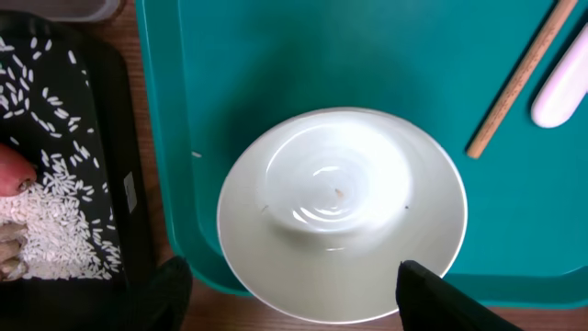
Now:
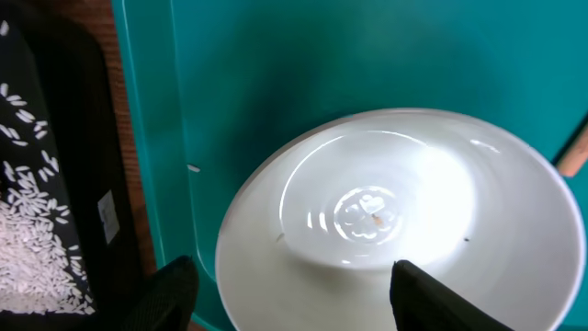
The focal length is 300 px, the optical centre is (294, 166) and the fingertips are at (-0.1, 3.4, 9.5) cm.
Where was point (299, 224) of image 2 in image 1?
[279, 198]
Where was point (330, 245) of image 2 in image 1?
[304, 214]
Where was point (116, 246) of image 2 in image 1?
[134, 216]
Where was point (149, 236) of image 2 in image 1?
[159, 211]
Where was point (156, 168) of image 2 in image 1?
[169, 154]
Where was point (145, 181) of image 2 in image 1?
[160, 167]
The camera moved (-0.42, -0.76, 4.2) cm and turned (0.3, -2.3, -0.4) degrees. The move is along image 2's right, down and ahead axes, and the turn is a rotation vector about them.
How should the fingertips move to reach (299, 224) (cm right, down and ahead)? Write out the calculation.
In image 1: (279, 198)
Lens distortion: small
With the camera's turn undone = (279, 198) rotated by (-0.3, 2.3, 0.4) degrees = (291, 199)
Disparity in y = 199 - 224 = -25 px
Pixels from centre = 199 - 166 = 33 px
Depth = (focal length × move down - pixels from centre × move ahead) / disparity = (300 × (-0.76) - 33 × 4.2) / (-25) = (-228 - 138.6) / (-25) = -366.6 / (-25) = 14.7 cm
Right of the camera = (x - centre x) × depth / focal length = (299 - 294) × 14.7 / 300 = 0.2 cm
Down from the camera = (y - centre y) × depth / focal length = (224 - 166) × 14.7 / 300 = 2.8 cm
Offset = (right, down, depth) - fingertips = (0.2, 2.8, 14.7) - (-0.1, 3.4, 9.5) = (0.3, -0.6, 5.2) cm
Between the fingers? no
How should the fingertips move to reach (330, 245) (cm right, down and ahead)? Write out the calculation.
In image 1: (304, 214)
Lens distortion: small
With the camera's turn undone = (304, 214) rotated by (-0.3, 2.3, 0.4) degrees = (316, 216)
Disparity in y = 216 - 245 = -29 px
Pixels from centre = 216 - 166 = 50 px
Depth = (focal length × move down - pixels from centre × move ahead) / disparity = (300 × (-0.76) - 50 × 4.2) / (-29) = (-228 - 210) / (-29) = -438 / (-29) = 15.1 cm
Right of the camera = (x - centre x) × depth / focal length = (330 - 294) × 15.1 / 300 = 1.8 cm
Down from the camera = (y - centre y) × depth / focal length = (245 - 166) × 15.1 / 300 = 4.0 cm
Offset = (right, down, depth) - fingertips = (1.8, 4.0, 15.1) - (-0.1, 3.4, 9.5) = (1.9, 0.6, 5.6) cm
Between the fingers? no
